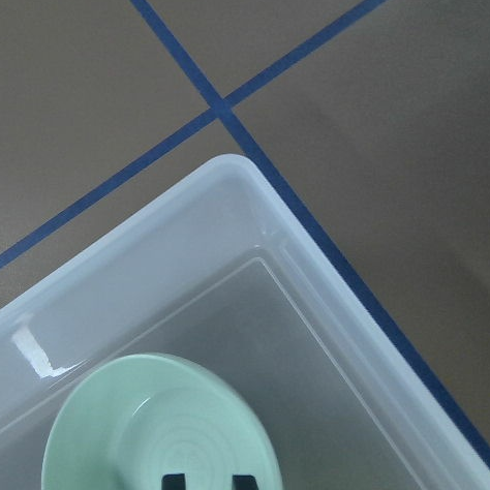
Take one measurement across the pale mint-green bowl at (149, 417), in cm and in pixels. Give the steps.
Physical size ≈ 10.3 cm
Edge pixels: (55, 422), (258, 422)
Size in the image = 258 - 55 = 203 px
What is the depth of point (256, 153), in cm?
30.4
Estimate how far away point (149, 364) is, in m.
0.255
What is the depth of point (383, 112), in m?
0.287
